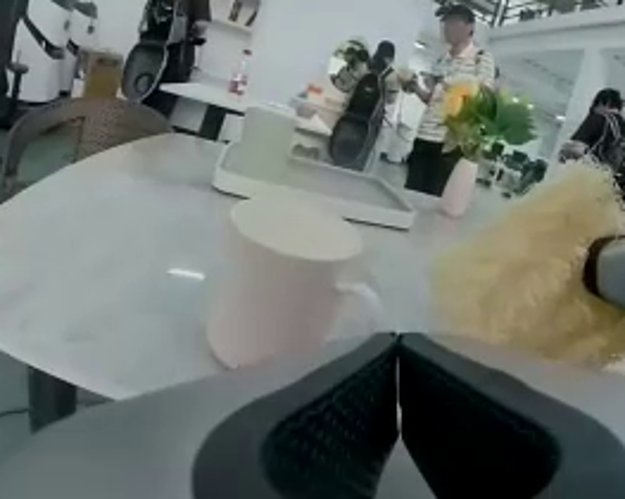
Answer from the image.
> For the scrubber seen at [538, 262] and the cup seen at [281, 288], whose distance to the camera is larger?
cup
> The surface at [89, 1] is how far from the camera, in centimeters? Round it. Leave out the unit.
265
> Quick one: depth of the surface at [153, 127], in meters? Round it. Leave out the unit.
1.16
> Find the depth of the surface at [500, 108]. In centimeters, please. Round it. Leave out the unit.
56
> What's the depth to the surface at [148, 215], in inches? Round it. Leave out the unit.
15
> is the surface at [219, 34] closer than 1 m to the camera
Nope
